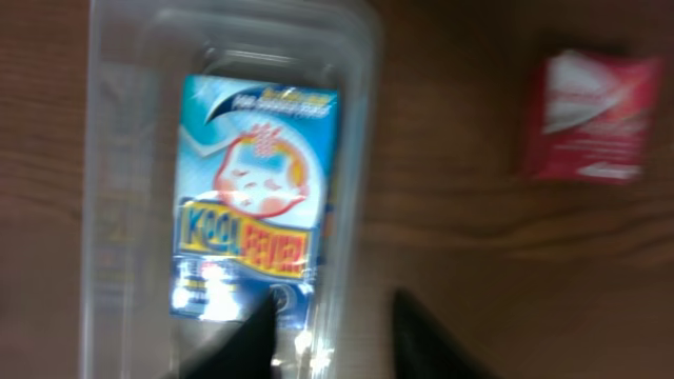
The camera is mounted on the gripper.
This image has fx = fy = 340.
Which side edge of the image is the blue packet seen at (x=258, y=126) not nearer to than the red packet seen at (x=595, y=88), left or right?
Right
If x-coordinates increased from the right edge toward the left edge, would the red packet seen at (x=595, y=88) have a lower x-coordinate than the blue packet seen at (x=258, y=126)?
Yes
